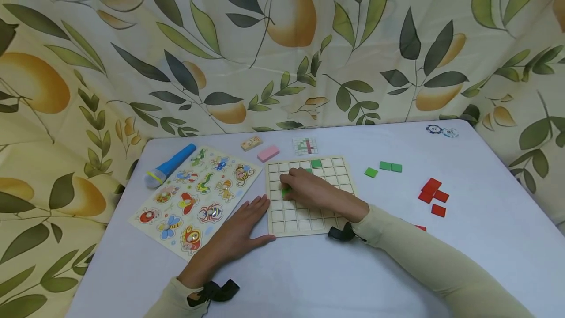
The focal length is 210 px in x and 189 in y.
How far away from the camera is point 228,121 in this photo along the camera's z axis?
0.637 m

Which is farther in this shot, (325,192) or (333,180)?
(333,180)

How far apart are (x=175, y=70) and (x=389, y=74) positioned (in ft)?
1.628

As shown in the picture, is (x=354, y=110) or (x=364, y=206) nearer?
(x=364, y=206)

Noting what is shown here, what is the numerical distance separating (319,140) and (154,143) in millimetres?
525

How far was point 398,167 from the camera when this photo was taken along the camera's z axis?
549 mm

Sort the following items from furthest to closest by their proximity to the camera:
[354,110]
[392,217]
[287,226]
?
1. [354,110]
2. [287,226]
3. [392,217]

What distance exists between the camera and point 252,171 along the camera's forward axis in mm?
583

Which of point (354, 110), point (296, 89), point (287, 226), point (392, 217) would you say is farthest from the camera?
point (354, 110)

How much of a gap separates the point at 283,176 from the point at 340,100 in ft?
0.909

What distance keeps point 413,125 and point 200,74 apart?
24.40 inches

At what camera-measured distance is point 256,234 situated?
46.9 centimetres

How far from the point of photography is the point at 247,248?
1.449 feet

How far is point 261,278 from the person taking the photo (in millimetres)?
422

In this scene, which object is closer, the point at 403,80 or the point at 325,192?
the point at 325,192

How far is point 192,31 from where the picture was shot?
40.2 cm

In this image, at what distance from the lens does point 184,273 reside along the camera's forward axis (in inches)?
15.33

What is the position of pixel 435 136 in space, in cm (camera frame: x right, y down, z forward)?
(46.1, -7.1, 60.1)

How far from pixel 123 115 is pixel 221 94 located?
294mm

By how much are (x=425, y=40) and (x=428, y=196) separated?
1.228 ft

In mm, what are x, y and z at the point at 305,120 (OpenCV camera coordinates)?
(95, -128, 635)

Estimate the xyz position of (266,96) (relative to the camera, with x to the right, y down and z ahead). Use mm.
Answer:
(-19, -182, 551)

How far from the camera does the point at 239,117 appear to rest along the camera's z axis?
61.9 cm
